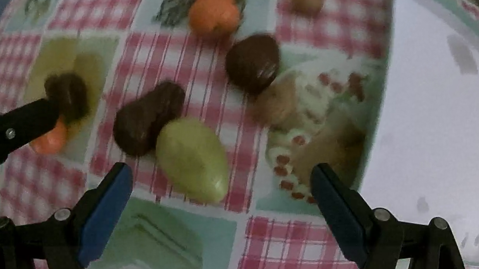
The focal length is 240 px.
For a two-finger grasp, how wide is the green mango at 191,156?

0.036 m

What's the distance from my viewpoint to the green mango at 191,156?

0.122 m

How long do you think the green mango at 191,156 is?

0.053 m

